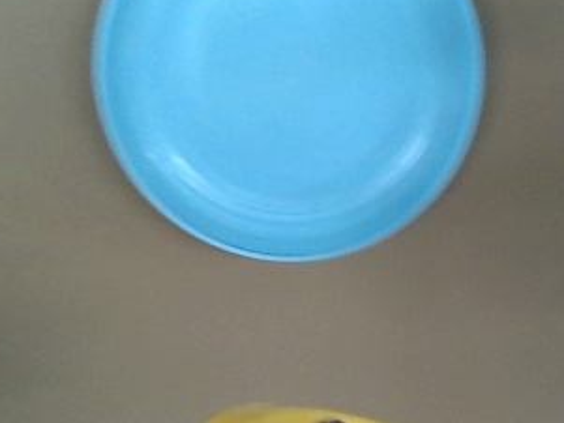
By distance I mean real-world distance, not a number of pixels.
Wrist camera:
The vector from the spot at pixel (433, 307) to the spot at pixel (503, 175) has a length of 9.4 cm.
The vector from the spot at pixel (469, 122) to the spot at pixel (207, 115) has a length of 14.2 cm.
The vector from the spot at pixel (319, 173) to the spot at pixel (107, 216) has a length of 12.6 cm.
Seen from the camera, the spot at pixel (32, 272) lies at a depth of 44.4 cm.
The distance between the lens and the spot at pixel (503, 175) is 42.1 cm.
Seen from the camera, the spot at pixel (469, 122) lies at a depth of 39.1 cm.
The spot at pixel (319, 173) lies at roughly 41.6 cm from the camera.
